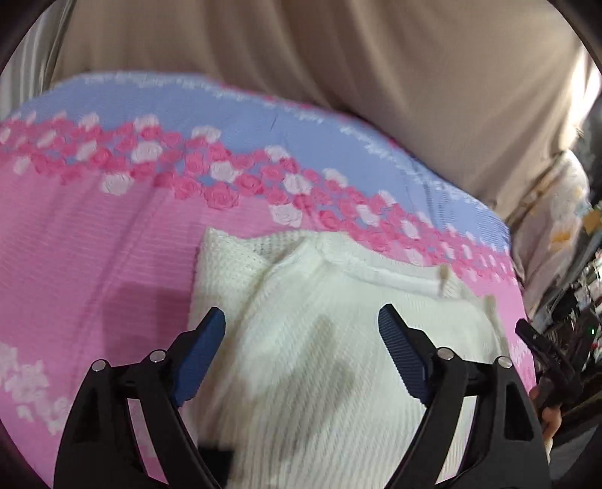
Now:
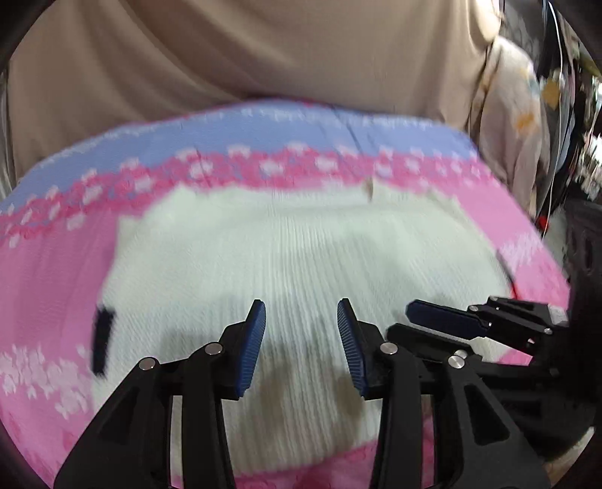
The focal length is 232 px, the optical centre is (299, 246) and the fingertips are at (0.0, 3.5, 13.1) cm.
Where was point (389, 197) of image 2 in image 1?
[454, 290]
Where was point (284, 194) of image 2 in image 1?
[380, 257]
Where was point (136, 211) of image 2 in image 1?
[212, 209]
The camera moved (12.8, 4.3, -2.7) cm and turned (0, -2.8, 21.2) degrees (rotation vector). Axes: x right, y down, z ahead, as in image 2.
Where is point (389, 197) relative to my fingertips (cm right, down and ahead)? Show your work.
Same point in image 1: (454, 290)
Lens distortion: too large to triangulate
Depth by eye ≈ 30.0 cm
Right of the camera ≈ 12.4 cm
Down from the camera ≈ -6.8 cm
From the fingertips = (right, down, depth) - fingertips = (12.4, -6.8, 30.0) - (0.0, 3.5, 13.1) = (12.4, -10.3, 16.9) cm
Between the fingers? no
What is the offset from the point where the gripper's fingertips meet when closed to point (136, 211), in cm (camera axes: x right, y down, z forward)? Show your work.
Same point in image 1: (212, 209)
Lens distortion: too large to triangulate
Depth by eye ≈ 23.6 cm
Right of the camera ≈ -20.6 cm
Down from the camera ≈ -4.5 cm
From the fingertips = (right, down, depth) - fingertips = (-20.6, -4.5, 23.6) - (0.0, 3.5, 13.1) = (-20.6, -8.0, 10.5) cm
Between the fingers? no
